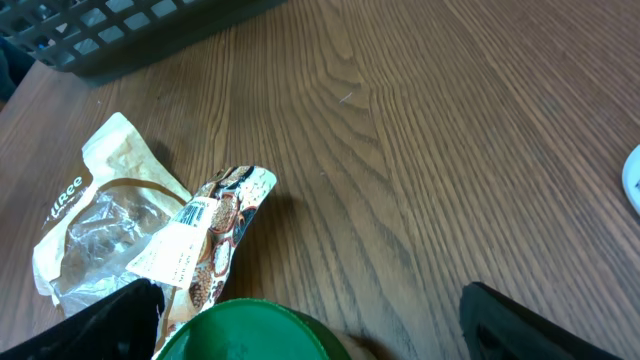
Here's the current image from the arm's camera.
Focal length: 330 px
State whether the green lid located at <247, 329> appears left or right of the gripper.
Pretty sure it's left.
